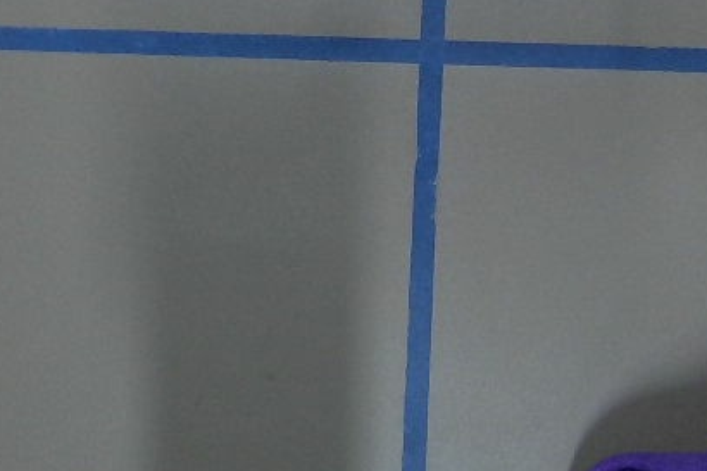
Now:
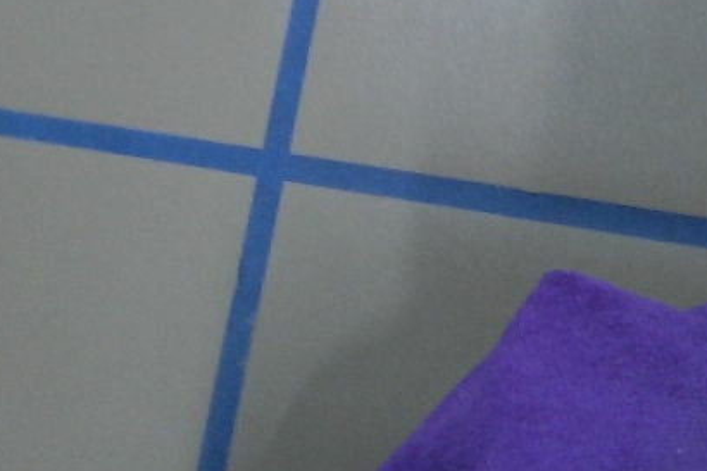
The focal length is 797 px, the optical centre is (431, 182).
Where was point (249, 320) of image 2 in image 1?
[431, 182]
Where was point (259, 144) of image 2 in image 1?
[417, 35]
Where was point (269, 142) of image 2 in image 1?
[425, 32]
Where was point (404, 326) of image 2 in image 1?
[561, 170]
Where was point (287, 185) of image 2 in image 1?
[446, 68]
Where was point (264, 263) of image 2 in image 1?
[437, 134]
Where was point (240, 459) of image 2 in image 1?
[443, 292]
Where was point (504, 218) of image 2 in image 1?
[631, 72]
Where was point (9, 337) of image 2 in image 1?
[228, 224]
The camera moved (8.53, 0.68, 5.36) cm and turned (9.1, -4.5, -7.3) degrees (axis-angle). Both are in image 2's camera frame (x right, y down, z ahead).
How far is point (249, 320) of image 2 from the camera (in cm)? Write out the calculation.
Same point in image 1: (431, 182)
Lens distortion: small
With the camera's turn undone = (431, 182) rotated by (-9.1, 4.5, 7.3) degrees = (486, 314)
Shift in x = 486 - 249 = 237 px
Pixels from centre = 486 - 431 = 55 px
Depth = (focal length * move right - pixels from centre * move ahead) / shift = (797 * 8.53 - 55 * 5.36) / 237 = (6798.41 - 294.8) / 237 = 6503.61 / 237 = 27.4 cm
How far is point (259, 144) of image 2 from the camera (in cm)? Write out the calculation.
Same point in image 1: (417, 35)
Lens distortion: small
With the camera's turn undone = (417, 35) rotated by (-9.1, 4.5, 7.3) degrees = (490, 166)
Shift in x = 490 - 259 = 231 px
Pixels from centre = 490 - 431 = 59 px
Depth = (focal length * move right - pixels from centre * move ahead) / shift = (797 * 8.53 - 59 * 5.36) / 231 = (6798.41 - 316.24) / 231 = 6482.17 / 231 = 28.1 cm
